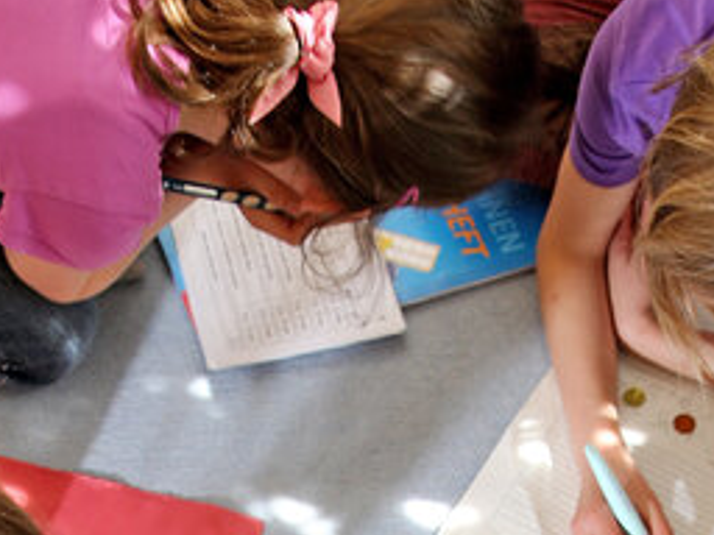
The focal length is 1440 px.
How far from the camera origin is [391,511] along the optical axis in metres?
1.24

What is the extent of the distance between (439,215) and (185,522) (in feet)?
1.22

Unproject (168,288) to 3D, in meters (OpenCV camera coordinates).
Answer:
(-0.18, 0.02, 1.36)

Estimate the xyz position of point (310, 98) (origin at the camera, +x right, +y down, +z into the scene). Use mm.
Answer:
(-30, -109, 919)

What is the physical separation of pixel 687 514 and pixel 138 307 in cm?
53

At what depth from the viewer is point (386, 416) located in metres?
1.29

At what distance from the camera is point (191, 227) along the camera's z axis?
4.47ft

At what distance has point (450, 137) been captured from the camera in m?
0.94

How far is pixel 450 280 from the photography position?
4.37ft

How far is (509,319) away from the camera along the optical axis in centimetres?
133

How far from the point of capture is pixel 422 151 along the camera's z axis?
3.09ft

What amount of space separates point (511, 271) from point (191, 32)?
0.52 meters

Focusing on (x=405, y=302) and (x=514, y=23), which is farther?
(x=405, y=302)

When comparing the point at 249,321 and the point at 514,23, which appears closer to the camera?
the point at 514,23

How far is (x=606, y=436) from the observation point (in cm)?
120

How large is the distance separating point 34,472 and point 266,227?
1.11 ft

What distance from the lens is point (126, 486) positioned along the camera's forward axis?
1259mm

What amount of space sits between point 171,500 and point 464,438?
0.26 meters

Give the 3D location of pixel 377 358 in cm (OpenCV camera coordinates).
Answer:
(2, 8, 132)

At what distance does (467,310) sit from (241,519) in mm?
285
